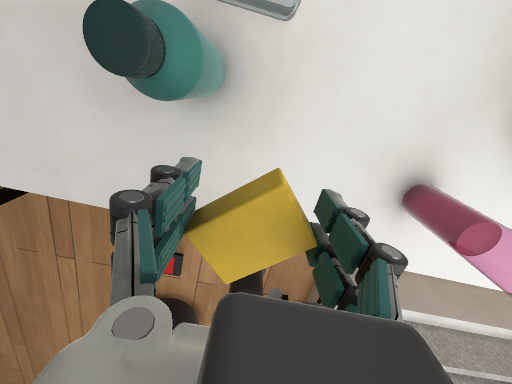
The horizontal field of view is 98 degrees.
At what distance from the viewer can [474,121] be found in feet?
0.847

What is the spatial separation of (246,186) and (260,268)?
0.055 metres

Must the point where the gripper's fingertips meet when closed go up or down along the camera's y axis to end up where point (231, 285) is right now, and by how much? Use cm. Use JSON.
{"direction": "down", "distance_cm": 30.0}

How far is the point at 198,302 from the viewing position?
1835 millimetres

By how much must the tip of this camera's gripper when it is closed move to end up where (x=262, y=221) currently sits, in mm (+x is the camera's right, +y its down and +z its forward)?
(4, 3, -15)

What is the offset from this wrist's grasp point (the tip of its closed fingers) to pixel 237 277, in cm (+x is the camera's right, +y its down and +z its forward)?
(-1.2, 4.3, 0.3)

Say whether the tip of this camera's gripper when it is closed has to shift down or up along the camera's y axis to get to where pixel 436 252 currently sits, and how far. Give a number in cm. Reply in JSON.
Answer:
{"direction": "down", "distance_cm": 7.6}

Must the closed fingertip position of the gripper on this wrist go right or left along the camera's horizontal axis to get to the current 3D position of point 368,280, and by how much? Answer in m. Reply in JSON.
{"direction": "right", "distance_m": 0.046}

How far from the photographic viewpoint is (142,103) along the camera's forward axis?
252 mm

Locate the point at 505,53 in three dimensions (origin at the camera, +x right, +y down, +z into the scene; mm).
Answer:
(256, -142, 230)

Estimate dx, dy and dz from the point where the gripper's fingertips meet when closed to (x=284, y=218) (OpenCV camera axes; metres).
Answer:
(0.017, 0.001, -0.016)

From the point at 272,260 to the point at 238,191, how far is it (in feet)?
0.166

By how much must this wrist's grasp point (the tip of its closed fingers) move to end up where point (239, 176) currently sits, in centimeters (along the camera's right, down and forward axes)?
(-2.1, -3.5, 13.9)

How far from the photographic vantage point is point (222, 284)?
5.741 ft

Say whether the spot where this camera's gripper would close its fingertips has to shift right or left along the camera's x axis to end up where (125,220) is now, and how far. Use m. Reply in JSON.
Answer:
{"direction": "left", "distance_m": 0.047}

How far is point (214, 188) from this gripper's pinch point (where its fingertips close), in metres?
0.157

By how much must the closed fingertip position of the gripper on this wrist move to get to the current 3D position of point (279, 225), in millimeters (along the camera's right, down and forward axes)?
(14, 5, -14)

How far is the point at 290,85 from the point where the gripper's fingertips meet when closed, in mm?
166

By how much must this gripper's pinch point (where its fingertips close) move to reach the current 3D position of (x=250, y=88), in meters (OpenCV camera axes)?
(-0.006, -0.128, 0.096)

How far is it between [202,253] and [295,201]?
68mm
